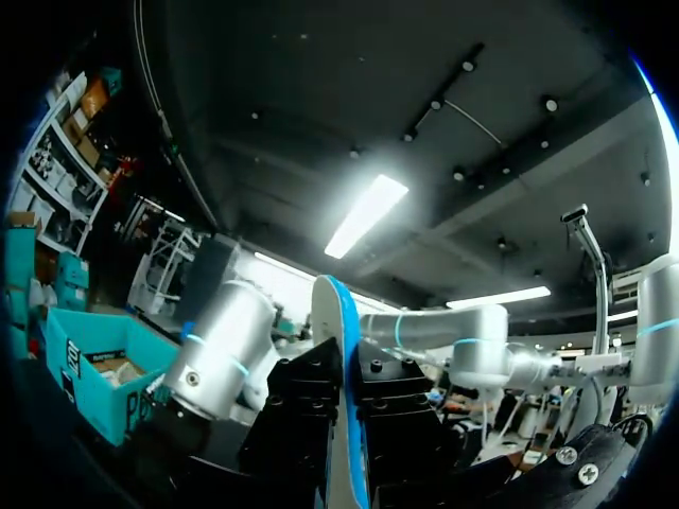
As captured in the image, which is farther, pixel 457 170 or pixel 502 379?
pixel 457 170

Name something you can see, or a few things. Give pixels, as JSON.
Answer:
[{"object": "insole", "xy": [345, 348]}]

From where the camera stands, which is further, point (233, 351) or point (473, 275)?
point (473, 275)

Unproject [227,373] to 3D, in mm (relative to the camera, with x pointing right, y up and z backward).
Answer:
(-133, -126, -203)

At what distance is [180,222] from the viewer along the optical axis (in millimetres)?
3452

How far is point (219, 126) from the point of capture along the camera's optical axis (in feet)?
7.050

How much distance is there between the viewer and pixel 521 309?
3.747 m

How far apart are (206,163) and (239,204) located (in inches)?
52.52

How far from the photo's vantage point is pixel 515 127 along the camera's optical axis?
1153 mm

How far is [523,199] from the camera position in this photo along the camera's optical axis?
1.741m

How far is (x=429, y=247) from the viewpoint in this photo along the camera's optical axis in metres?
3.154

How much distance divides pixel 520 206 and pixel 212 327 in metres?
2.682

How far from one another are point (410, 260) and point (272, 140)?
279.0 cm

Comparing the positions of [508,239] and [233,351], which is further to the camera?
[508,239]

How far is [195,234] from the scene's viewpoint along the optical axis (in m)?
3.630

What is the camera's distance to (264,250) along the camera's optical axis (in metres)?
4.447

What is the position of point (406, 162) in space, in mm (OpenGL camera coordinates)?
(604, 987, -2040)

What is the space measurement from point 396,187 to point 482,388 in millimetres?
1610
